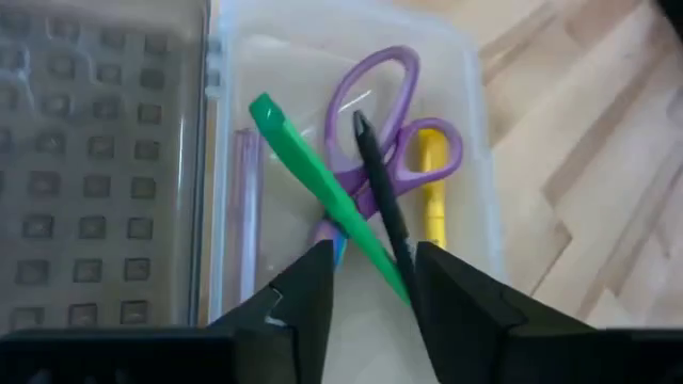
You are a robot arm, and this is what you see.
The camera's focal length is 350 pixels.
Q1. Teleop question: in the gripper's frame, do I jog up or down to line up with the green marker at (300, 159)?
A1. Go up.

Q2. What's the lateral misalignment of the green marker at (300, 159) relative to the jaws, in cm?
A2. Best guess: 2.8 cm left.

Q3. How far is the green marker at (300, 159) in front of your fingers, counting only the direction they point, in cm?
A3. 4.4 cm.

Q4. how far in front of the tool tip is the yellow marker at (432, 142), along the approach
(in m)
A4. 0.093 m forward.

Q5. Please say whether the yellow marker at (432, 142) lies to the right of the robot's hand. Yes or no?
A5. yes

